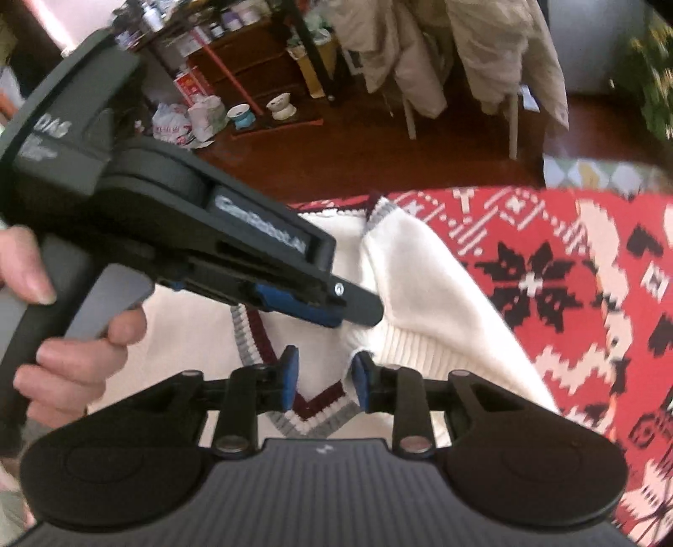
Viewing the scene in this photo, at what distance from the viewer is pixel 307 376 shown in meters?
0.18

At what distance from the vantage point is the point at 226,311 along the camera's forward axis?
22.6 cm

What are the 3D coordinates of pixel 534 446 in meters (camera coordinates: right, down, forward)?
(0.042, 0.034, 0.045)

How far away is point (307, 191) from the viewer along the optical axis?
3.664 ft

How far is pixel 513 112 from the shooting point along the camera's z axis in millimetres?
702

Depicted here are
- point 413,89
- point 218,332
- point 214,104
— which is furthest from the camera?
point 214,104

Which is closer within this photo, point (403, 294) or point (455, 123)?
point (403, 294)

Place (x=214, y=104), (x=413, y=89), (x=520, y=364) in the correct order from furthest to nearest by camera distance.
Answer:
(x=214, y=104), (x=413, y=89), (x=520, y=364)

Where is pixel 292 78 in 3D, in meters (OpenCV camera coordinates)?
(-0.181, -1.079, 1.435)

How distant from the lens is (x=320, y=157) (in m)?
1.19

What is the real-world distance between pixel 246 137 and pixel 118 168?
166.3cm

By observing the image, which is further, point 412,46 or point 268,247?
point 412,46

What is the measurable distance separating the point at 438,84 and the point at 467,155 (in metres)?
0.26

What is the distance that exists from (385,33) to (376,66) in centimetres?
12.1

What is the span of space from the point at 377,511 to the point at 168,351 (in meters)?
0.23

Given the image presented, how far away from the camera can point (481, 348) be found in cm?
15.5

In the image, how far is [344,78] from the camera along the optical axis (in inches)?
56.47

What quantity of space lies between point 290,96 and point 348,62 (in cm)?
38.2

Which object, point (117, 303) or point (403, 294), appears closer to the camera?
point (117, 303)

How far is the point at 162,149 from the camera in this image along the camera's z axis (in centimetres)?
7.3

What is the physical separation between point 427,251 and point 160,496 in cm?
19.0

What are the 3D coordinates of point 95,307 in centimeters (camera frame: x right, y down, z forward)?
(-8.9, 1.2, 9.7)

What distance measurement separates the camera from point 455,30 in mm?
505
